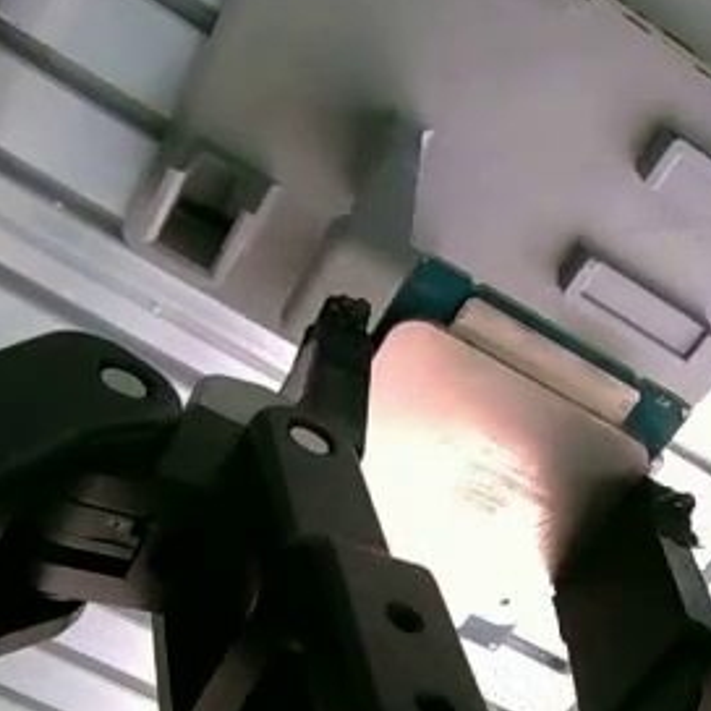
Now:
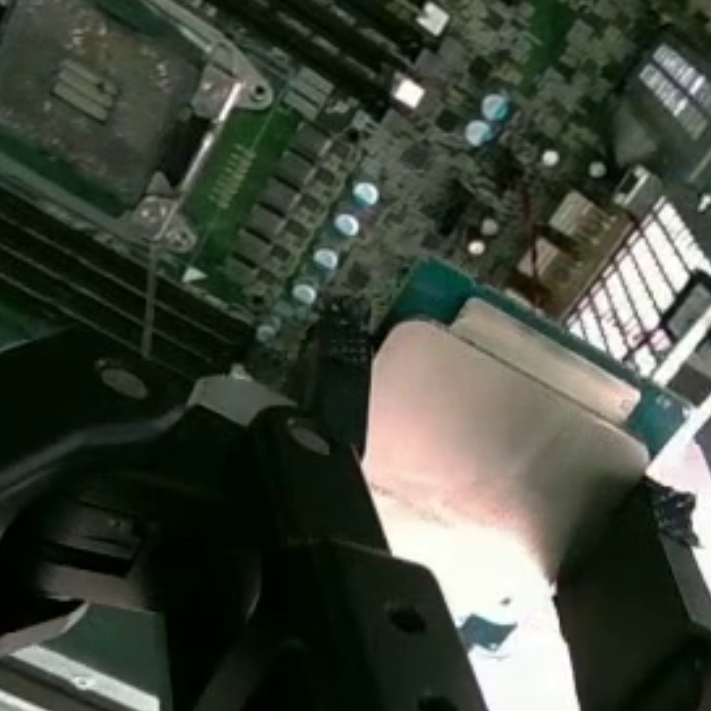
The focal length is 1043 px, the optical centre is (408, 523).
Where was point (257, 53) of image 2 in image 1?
out of view
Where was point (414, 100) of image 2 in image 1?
out of view
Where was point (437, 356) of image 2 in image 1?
moved
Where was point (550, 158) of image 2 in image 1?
out of view
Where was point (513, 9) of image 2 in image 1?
out of view
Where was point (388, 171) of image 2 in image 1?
out of view
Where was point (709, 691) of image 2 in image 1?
on the gripper
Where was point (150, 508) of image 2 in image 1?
on the gripper
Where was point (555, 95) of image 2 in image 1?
out of view
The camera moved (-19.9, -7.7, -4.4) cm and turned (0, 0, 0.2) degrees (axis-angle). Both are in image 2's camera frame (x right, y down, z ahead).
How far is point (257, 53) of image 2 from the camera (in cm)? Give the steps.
In image 1: out of view, so can't triangulate
Depth by eye ≈ 32.1 cm
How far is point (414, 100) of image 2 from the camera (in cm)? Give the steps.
In image 1: out of view, so can't triangulate
Depth by eye ≈ 31.1 cm
